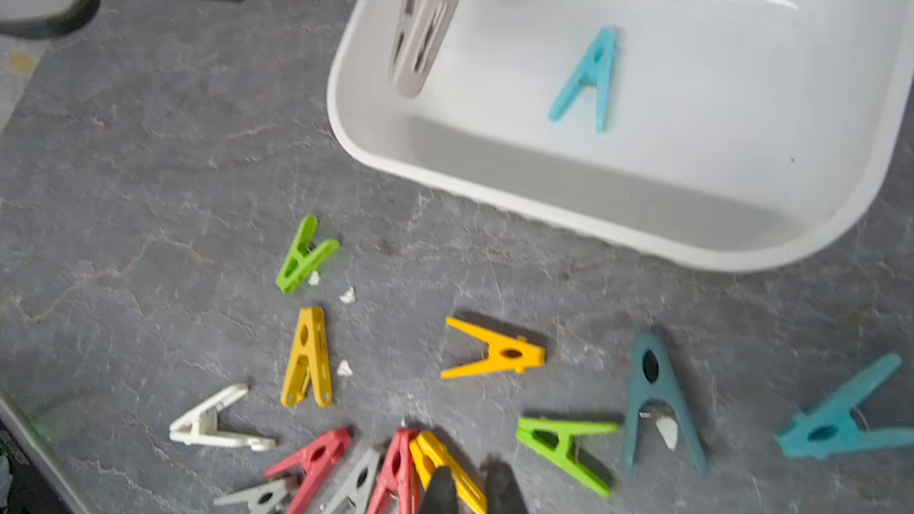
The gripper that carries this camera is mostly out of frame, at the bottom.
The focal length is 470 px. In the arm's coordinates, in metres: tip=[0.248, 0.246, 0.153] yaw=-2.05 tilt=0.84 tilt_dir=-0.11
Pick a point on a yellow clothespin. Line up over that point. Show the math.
Yellow clothespin: at (307, 365)
Going straight down, the gripper lands at: (572, 436)
Gap right in the image: about -0.159 m
Gap up in the image: about 0.031 m
Image right, in the arm's axes = (cos(yaw), sin(yaw)) = (cos(-2.05), sin(-2.05)) = (-0.461, -0.887)
Image up, in the arm's axes = (-sin(yaw), cos(yaw)) = (0.887, -0.461)
Move = gap right * image right + gap up * image up = -0.159 * (-0.461, -0.887) + 0.031 * (0.887, -0.461) = (0.101, 0.127) m
Goal = tip + move = (0.248, 0.246) + (0.101, 0.127) = (0.349, 0.373) m
Length of the move = sqrt(0.101^2 + 0.127^2) = 0.162 m
Already lined up (within 0.02 m)? 0.162 >= 0.02, so no
